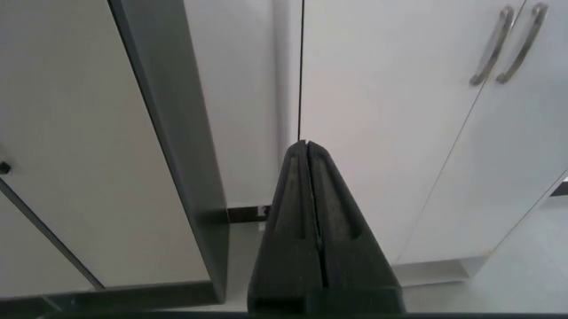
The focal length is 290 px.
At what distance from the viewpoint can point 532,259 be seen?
26.43 inches

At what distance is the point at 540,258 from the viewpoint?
0.673 metres

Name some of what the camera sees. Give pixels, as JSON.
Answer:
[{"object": "handles", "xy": [495, 54]}]
